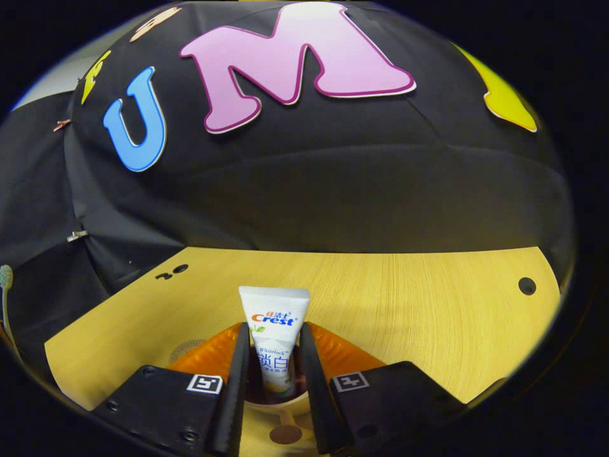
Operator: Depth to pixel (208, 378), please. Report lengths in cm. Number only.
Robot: 5.4
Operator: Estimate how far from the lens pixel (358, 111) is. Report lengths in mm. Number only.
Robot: 242
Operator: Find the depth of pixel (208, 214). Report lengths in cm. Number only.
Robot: 47.4
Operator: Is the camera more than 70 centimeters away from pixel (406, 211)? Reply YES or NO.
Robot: NO
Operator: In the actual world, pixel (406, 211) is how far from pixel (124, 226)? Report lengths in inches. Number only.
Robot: 37.7
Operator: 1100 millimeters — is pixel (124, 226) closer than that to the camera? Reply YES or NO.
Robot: YES
